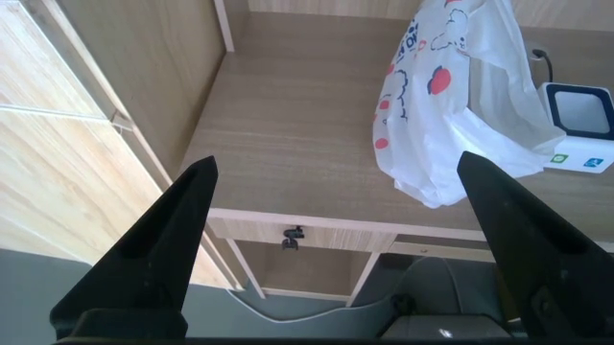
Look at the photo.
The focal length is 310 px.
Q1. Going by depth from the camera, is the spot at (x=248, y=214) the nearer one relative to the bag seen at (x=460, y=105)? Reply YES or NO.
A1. NO.

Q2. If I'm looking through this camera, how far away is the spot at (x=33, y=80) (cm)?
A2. 32.1 cm.

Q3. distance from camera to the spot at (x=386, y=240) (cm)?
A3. 49.5 cm.

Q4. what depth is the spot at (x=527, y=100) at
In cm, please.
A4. 44.2 cm.

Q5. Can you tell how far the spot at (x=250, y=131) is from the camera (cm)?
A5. 49.3 cm.

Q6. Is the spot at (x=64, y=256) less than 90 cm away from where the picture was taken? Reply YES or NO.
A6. NO.

